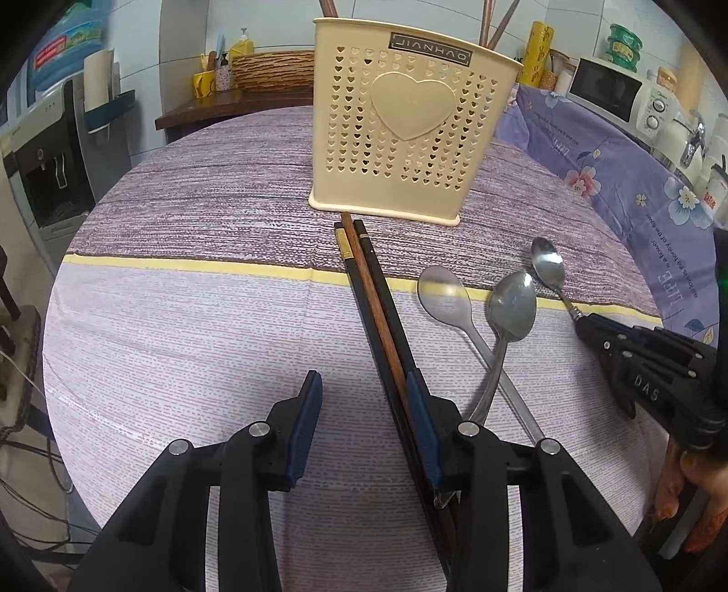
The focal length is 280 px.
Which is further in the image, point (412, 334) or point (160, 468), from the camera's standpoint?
point (412, 334)

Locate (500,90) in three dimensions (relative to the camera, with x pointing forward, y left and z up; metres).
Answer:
(0.130, -0.092, 0.146)

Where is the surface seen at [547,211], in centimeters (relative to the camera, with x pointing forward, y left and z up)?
(29.9, -24.4, 12.6)

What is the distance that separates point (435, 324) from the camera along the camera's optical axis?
161 mm

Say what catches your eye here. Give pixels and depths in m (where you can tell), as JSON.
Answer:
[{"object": "lilac striped cloth", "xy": [205, 296], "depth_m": 0.150}, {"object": "microwave", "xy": [610, 87]}, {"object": "cream perforated utensil holder", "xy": [410, 132], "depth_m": 0.165}, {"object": "woven basket", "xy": [273, 68]}, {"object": "water dispenser", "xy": [50, 150]}]

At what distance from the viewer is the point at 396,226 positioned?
0.716 feet

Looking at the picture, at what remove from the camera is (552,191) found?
0.363 m

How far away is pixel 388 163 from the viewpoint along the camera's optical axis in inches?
7.40

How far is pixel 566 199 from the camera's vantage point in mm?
356

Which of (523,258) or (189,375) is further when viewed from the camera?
(523,258)

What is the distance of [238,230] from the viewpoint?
192 mm

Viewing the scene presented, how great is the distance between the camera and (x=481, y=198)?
280mm

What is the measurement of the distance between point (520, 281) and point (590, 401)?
0.326 feet

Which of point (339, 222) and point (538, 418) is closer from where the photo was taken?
point (538, 418)

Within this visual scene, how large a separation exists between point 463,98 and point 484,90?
0.016 m

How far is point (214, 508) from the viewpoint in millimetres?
84

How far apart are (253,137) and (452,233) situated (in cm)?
31.6

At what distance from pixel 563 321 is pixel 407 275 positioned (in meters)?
0.131
